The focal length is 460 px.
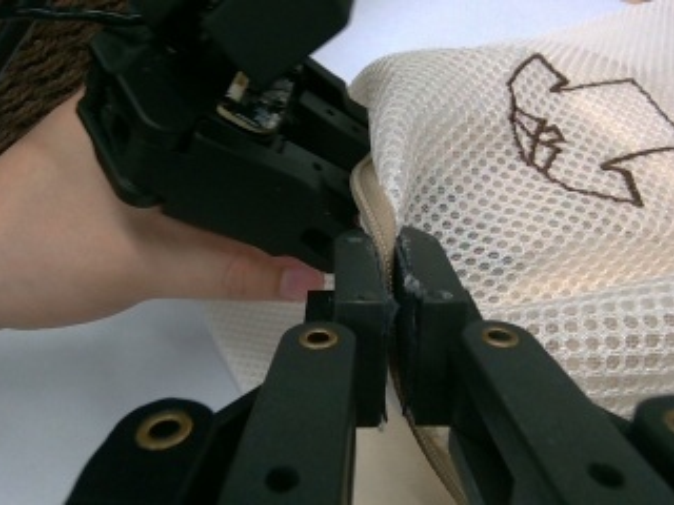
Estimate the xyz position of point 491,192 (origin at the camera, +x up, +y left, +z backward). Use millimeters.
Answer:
(23, -59, -171)

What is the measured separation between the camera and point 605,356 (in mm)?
108

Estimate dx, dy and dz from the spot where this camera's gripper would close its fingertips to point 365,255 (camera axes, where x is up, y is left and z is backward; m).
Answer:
(0.006, 0.008, 0.019)

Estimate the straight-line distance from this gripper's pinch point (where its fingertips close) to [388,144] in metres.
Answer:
0.05

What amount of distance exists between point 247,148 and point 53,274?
0.256ft

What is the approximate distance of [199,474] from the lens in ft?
0.17

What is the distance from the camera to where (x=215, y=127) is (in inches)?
4.52

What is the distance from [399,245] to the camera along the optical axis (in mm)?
101

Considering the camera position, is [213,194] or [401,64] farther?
[401,64]

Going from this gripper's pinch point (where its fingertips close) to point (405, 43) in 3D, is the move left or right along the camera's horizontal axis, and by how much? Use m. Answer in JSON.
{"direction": "right", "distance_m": 0.039}

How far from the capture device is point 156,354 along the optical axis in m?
0.24

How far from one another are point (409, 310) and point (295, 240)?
5.9 cm

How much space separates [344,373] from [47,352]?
248 millimetres

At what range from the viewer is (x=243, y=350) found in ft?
0.68

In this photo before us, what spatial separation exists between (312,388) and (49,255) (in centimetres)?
11.8

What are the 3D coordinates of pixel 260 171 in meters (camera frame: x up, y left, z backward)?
(0.021, 0.019, -0.118)

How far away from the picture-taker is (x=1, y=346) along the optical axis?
26.0 cm

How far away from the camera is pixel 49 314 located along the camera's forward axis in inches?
6.07

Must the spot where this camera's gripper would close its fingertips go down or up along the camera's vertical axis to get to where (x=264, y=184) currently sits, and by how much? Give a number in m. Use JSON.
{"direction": "up", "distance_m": 0.024}

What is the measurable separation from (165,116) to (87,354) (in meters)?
0.19

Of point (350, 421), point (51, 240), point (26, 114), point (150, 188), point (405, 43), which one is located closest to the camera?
point (350, 421)

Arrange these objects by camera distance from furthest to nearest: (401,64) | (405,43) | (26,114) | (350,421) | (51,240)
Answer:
(405,43)
(26,114)
(401,64)
(51,240)
(350,421)

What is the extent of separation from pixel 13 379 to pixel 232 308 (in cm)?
13.4

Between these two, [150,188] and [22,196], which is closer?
[150,188]

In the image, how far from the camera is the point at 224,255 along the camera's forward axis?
147 mm

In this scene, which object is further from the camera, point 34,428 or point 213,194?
point 34,428

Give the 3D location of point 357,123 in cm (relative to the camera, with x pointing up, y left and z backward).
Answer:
(4.7, -0.8, -16.6)
